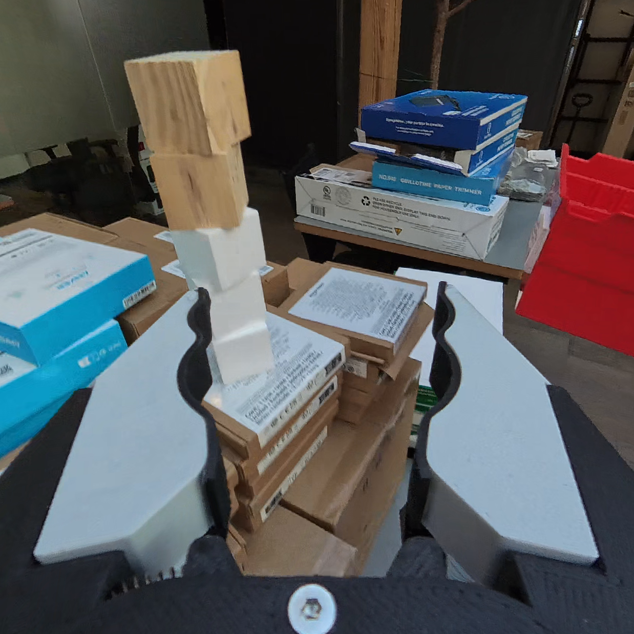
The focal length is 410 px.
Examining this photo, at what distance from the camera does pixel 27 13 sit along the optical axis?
204.0cm

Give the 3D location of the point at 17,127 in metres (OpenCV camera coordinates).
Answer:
(-1.504, -0.945, 2.127)

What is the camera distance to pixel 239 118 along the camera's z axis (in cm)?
28.3

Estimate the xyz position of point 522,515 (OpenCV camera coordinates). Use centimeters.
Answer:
(3.2, 3.1, 6.3)

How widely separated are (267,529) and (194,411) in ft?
1.30

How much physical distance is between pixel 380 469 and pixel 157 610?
552mm

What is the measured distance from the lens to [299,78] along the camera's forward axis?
13.555ft

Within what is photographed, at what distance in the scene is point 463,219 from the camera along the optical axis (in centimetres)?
113.0

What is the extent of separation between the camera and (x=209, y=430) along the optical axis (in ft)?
0.26

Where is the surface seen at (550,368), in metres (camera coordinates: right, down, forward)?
(1.210, 0.275, 2.099)

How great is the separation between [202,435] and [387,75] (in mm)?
2856

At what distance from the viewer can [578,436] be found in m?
0.08

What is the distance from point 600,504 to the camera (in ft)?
0.21

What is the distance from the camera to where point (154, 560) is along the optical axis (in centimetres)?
6.6

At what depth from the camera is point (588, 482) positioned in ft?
0.22
